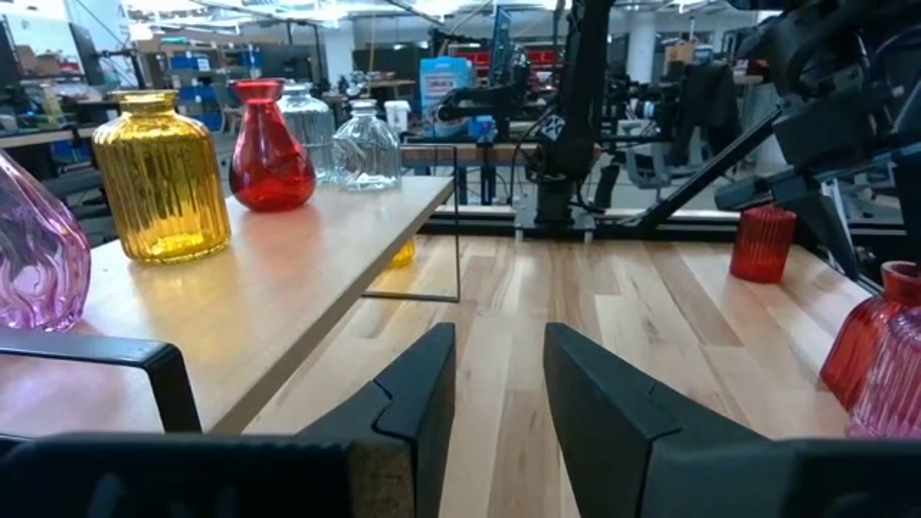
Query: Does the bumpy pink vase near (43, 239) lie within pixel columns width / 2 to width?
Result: no
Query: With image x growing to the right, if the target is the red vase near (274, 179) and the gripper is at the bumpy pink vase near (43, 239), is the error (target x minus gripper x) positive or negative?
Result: positive
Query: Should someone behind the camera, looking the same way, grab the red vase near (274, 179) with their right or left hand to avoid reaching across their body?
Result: left
